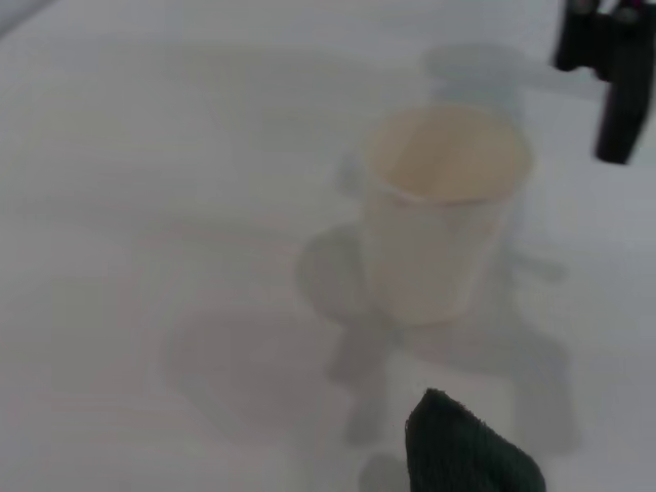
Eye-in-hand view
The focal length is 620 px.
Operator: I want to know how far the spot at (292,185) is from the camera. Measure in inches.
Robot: 14.4 inches.
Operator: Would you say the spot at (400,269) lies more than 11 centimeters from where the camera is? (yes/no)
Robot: Yes.
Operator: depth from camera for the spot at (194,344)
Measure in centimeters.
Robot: 27.6 centimeters.
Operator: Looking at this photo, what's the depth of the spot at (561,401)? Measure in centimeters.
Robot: 26.2 centimeters.
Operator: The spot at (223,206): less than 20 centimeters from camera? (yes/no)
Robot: No.
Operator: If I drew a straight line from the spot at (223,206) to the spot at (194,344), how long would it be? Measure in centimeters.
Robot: 9.8 centimeters.
